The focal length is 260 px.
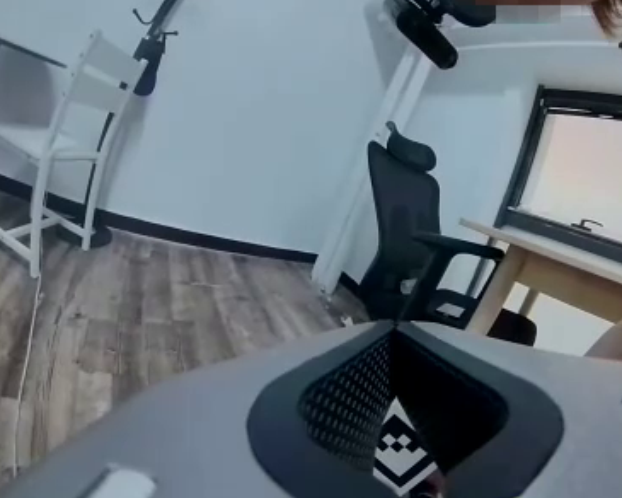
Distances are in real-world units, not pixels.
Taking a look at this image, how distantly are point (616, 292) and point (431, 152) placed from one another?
951 mm

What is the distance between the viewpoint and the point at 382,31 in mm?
1516

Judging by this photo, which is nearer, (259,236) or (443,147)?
(443,147)

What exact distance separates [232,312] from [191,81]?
1.212 meters

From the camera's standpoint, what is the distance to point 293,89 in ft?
4.903

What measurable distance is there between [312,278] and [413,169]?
3.498ft

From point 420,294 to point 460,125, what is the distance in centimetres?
127.1

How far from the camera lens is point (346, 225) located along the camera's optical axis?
1678 mm

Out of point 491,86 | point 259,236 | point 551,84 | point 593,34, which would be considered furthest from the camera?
point 259,236

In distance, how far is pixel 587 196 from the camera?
0.868 metres

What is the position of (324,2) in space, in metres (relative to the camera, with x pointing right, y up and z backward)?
(-0.028, 1.634, -1.271)

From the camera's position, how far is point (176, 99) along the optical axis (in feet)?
4.130

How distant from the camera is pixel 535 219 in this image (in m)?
1.099

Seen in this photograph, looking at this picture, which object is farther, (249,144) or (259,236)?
(259,236)

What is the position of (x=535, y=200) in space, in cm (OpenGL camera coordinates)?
(132.8, 24.0, -112.9)

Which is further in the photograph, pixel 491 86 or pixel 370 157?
pixel 491 86

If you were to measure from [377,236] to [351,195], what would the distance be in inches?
12.79

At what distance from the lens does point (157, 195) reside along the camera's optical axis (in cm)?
144.6

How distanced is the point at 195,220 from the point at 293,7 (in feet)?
4.838

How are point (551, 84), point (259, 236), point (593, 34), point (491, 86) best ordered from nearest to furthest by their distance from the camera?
point (593, 34) < point (551, 84) < point (491, 86) < point (259, 236)

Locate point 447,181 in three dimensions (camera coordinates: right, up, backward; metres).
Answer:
(0.793, 0.384, -1.324)

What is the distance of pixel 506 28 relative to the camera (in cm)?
86.8

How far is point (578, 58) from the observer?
2.040ft
